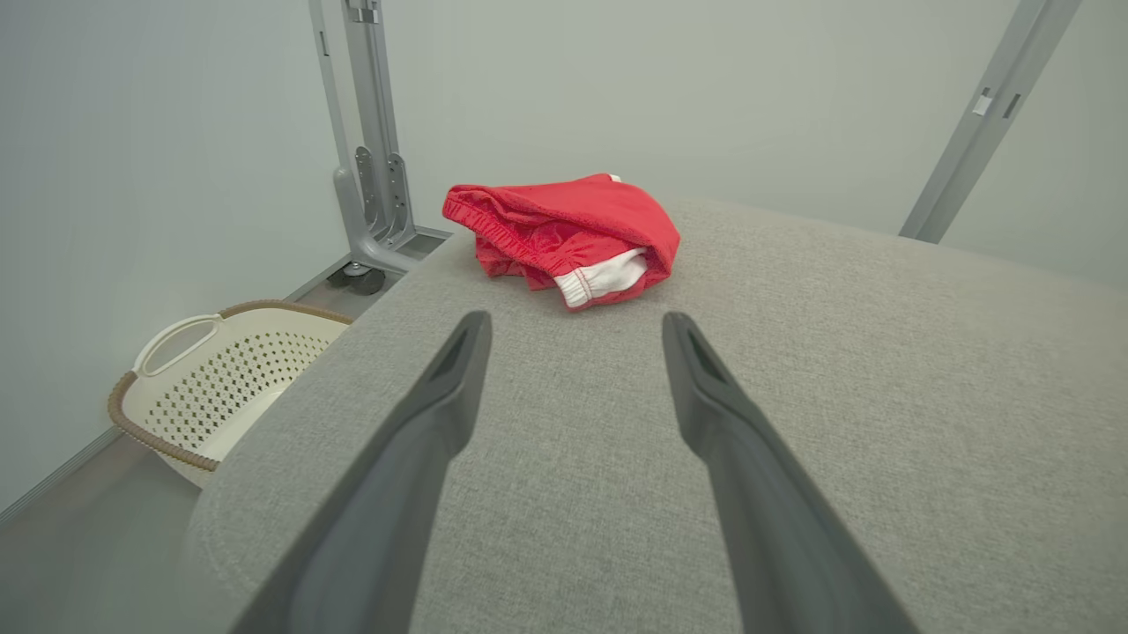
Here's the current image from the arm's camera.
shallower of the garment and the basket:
garment
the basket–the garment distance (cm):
60
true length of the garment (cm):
15
